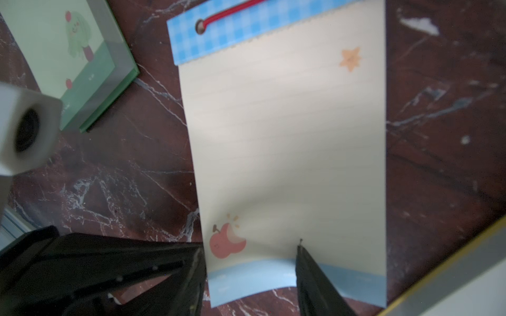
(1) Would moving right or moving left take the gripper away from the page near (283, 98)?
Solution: left
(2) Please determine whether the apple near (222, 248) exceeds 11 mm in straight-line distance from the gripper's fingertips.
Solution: yes
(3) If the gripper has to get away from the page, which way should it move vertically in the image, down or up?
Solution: down
